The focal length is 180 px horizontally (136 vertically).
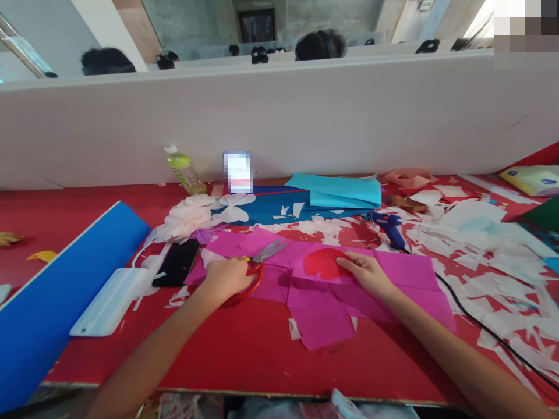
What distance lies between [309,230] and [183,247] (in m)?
0.42

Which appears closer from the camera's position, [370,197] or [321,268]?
[321,268]

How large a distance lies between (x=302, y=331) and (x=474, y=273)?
0.39m

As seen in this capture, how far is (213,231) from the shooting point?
48.5 cm

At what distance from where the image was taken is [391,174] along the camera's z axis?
0.63m

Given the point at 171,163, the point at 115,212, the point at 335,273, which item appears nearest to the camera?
the point at 335,273

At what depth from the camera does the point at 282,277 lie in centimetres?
38.2

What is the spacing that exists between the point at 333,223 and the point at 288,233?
0.12 metres

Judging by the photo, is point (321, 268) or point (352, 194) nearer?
point (321, 268)

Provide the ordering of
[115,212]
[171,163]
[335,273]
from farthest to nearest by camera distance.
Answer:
[171,163]
[115,212]
[335,273]

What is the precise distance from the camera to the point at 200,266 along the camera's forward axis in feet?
1.32

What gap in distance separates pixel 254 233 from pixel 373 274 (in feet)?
0.95

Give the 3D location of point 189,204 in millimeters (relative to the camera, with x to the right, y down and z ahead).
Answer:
(-273, -22, 539)

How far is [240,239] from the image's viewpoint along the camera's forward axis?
1.534ft

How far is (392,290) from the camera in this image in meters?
0.30

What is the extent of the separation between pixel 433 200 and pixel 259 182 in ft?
1.71

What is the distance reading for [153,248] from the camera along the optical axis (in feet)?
1.53

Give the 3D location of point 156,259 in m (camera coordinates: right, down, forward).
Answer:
(-0.294, 0.158, 0.420)

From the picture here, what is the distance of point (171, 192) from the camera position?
659 mm

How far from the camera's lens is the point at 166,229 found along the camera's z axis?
455 mm

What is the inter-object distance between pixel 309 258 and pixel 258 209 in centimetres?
24.9

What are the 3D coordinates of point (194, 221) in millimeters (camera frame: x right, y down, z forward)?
(-229, 44, 477)

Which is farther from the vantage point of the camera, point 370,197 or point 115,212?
point 370,197
